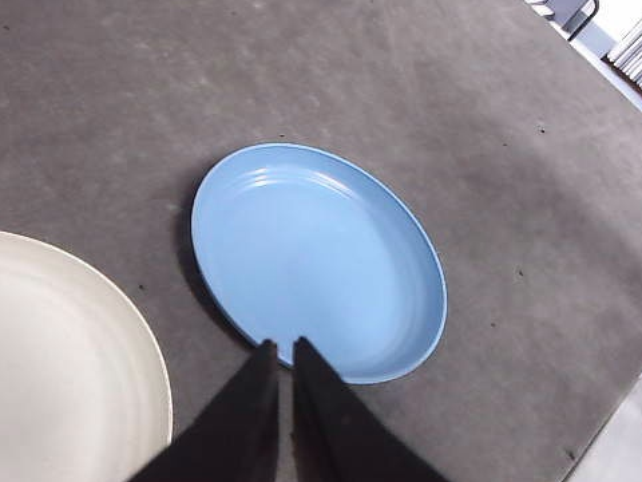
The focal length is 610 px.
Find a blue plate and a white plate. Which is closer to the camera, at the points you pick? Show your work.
Blue plate: at (308, 249), depth ≈ 44.9 cm
White plate: at (11, 387), depth ≈ 31.4 cm
Comparison: 31.4 < 44.9
Closer to the camera: white plate
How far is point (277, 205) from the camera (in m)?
0.463
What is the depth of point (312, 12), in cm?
68.0
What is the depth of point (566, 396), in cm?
47.9
